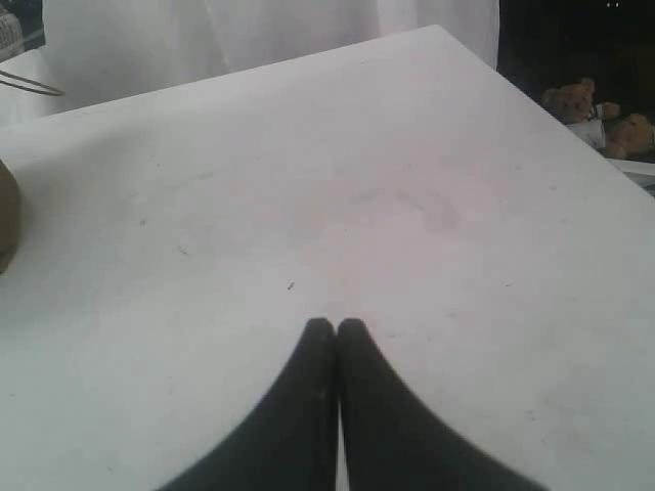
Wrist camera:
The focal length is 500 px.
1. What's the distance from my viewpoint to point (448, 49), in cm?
64.1 centimetres.
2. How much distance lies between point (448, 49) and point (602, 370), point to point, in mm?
480 millimetres.
